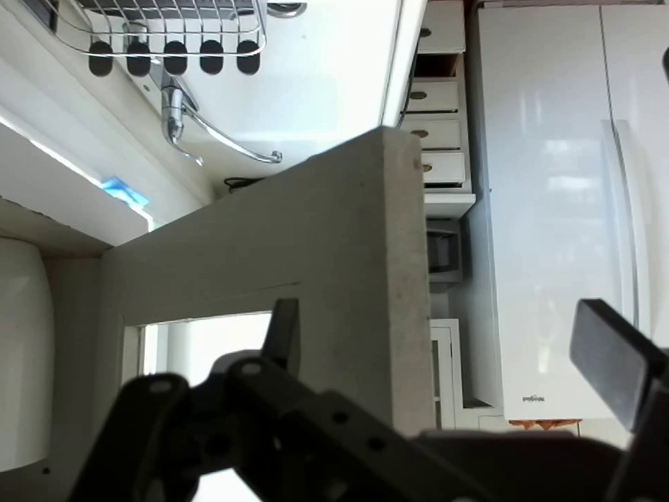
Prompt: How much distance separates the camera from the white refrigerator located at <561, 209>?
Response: 1.65 metres.

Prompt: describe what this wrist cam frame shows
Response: A kitchen seen at an odd angle, with a dark gripper at the bottom, a pale panel with a cutout close to the camera, a sink area with a faucet, and a white fridge on the right.

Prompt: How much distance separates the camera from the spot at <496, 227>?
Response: 1.64 metres.

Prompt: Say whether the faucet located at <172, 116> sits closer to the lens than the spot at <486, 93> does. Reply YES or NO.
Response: YES.

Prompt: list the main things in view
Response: Black gripper, pale panel, wire rack, chrome faucet, drawers, white fridge and a bit of blue tape or similar blue material.

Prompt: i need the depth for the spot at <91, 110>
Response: 0.92 metres.

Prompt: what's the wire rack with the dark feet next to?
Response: The chrome faucet

